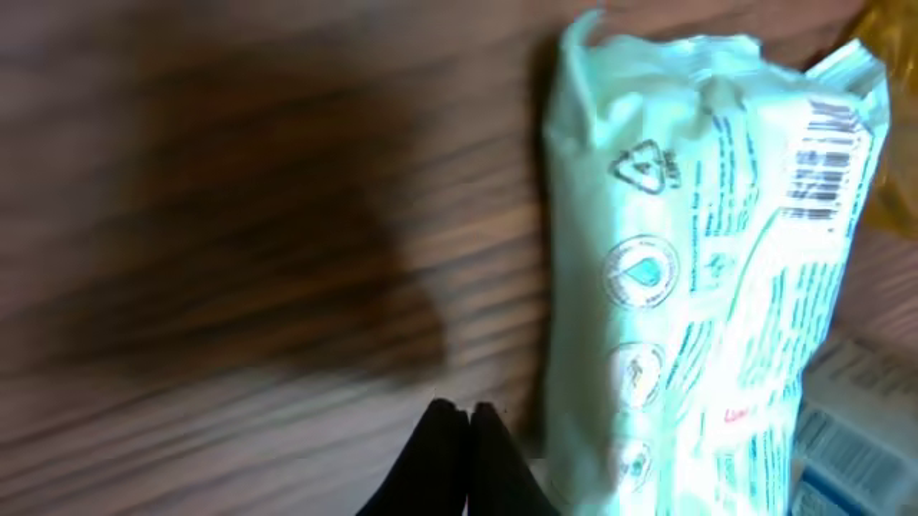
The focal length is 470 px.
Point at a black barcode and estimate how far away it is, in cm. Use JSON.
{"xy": [834, 443], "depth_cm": 12.5}
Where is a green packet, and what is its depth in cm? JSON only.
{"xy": [715, 145], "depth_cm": 7.9}
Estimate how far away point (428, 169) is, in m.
0.089
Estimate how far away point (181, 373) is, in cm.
8.7
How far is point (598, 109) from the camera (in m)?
0.079
